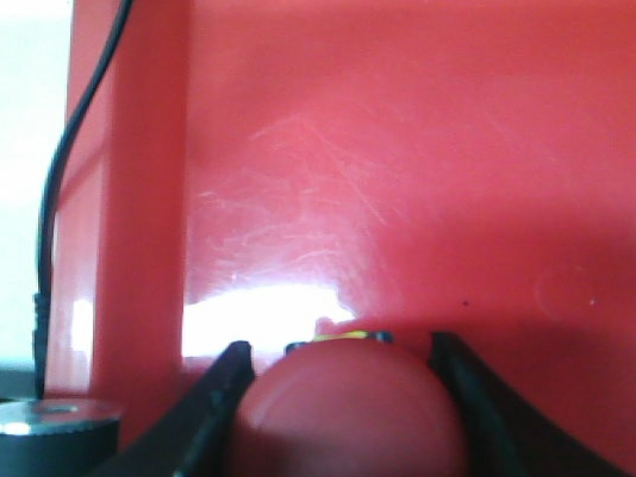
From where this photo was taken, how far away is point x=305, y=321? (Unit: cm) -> It's roughly 18.0 centimeters from the lens.
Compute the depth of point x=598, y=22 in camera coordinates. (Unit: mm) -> That's 179 millimeters.
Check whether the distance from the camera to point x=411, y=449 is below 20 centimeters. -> yes
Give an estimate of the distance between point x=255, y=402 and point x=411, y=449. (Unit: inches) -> It comes to 0.9 inches.
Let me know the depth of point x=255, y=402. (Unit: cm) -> Maybe 9.0 centimeters.
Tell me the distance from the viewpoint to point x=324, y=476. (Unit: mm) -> Roughly 84 millimeters from the viewpoint.
